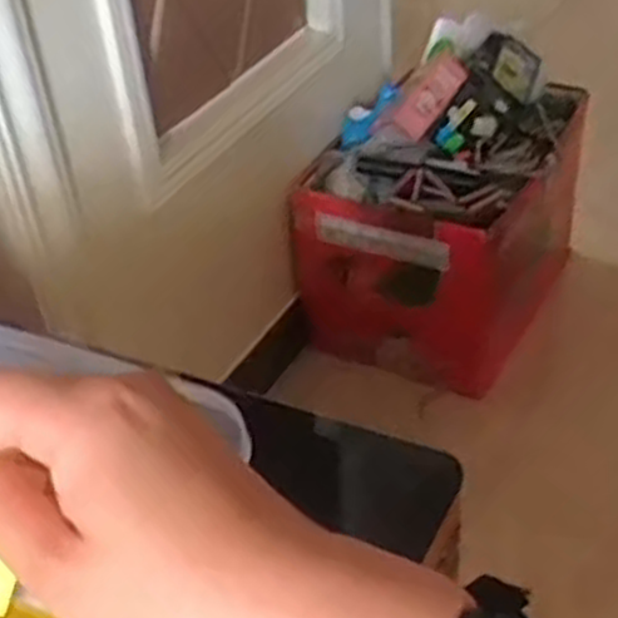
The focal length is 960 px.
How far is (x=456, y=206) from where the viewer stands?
1165 millimetres

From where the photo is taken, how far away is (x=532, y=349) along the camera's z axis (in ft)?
4.174

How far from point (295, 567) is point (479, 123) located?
1072mm

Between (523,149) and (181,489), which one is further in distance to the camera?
(523,149)

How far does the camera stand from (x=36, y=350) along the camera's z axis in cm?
45.9

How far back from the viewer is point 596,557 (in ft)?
4.420

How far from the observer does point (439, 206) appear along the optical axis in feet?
3.845

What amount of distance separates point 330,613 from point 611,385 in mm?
1077

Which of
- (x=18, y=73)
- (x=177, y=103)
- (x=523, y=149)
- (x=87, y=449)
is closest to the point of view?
(x=87, y=449)

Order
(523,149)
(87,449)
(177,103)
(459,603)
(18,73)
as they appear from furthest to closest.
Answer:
(523,149), (177,103), (18,73), (459,603), (87,449)

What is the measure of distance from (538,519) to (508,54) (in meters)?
0.663

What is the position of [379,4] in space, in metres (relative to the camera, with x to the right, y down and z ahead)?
(0.100, -0.433, 1.433)

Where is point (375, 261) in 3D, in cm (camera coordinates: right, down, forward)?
(8.4, -5.8, 123.0)

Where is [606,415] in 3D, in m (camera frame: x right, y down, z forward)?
(0.400, 0.145, 1.285)

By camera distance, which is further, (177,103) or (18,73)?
(177,103)

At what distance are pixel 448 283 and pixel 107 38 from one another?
20.86 inches

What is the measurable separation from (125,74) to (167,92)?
0.214m

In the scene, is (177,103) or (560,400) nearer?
(177,103)

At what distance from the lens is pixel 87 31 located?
0.874 meters

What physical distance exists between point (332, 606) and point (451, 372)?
42.60 inches

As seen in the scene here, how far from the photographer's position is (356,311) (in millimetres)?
1310

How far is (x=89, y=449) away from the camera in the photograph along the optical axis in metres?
0.251

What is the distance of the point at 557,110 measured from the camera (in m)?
1.401
